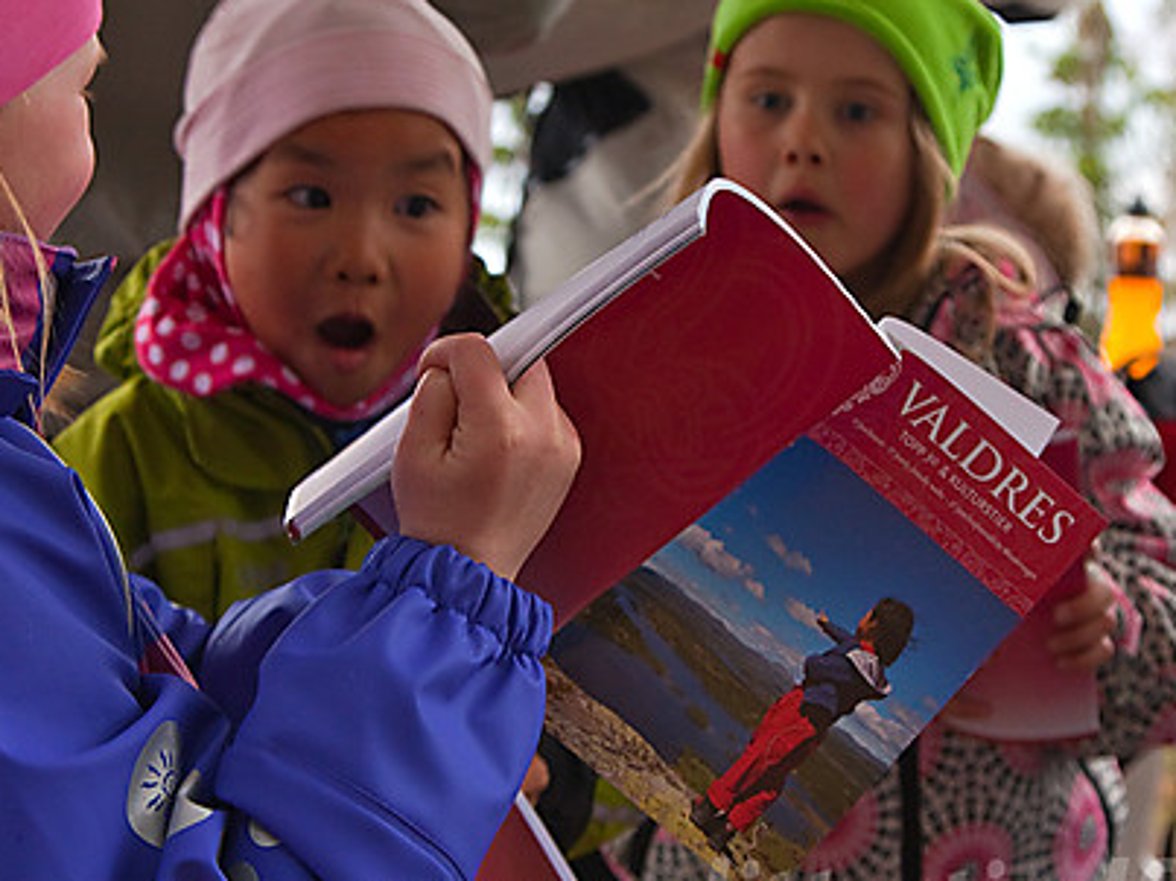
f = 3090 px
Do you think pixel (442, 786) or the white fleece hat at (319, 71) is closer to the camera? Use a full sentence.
Of the white fleece hat at (319, 71) and pixel (442, 786), the one nearer the lens is pixel (442, 786).
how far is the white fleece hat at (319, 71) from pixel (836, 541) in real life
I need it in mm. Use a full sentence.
Pixel (836, 541) and the white fleece hat at (319, 71) sit about 447 mm from each other.
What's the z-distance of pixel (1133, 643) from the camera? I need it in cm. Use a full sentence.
The estimated depth of pixel (1133, 643) from the camera is 166.3 cm.
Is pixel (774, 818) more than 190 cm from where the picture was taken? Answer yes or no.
No
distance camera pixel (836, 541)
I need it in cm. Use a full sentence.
Seen from the camera, pixel (836, 541) lies at a depth of 127.2 cm.
